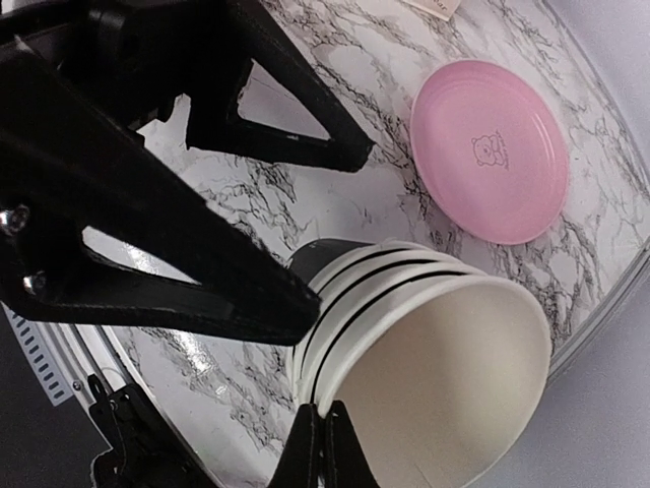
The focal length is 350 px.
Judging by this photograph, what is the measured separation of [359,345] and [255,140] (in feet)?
0.299

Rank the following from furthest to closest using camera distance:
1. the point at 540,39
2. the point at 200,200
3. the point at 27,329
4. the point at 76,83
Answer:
the point at 540,39
the point at 27,329
the point at 76,83
the point at 200,200

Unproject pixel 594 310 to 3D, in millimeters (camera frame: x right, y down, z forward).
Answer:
(353, 87, 341)

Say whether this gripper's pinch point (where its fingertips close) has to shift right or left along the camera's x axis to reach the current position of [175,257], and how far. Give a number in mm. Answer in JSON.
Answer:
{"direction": "left", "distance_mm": 25}

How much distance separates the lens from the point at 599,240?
347 mm

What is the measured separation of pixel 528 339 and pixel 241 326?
0.326 ft

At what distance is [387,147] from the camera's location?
324 mm

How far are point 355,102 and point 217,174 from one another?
0.494 feet

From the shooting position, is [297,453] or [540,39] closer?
[297,453]

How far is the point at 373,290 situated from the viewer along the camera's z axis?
0.337ft

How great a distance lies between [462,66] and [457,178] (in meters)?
0.123

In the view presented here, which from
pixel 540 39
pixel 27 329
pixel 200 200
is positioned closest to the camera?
pixel 200 200

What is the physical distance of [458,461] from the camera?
0.370 ft

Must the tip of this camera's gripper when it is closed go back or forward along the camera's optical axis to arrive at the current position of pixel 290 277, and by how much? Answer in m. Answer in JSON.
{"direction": "back", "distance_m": 0.030}

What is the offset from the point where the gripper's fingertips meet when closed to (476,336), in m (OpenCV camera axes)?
(0.065, -0.013, 0.037)

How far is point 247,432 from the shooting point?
0.294 metres

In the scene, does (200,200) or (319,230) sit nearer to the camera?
(200,200)

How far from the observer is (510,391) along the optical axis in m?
0.114

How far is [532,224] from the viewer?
0.318 m

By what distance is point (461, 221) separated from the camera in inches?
12.15

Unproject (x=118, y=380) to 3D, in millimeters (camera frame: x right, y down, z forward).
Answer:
(-195, 137, 289)

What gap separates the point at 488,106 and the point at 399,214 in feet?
0.542

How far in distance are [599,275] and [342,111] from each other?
1.403ft

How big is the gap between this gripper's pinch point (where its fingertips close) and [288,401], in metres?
0.227

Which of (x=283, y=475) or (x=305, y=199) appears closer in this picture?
(x=283, y=475)

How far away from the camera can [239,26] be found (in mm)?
105

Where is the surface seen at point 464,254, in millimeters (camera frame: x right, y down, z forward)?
(146, 13, 325)
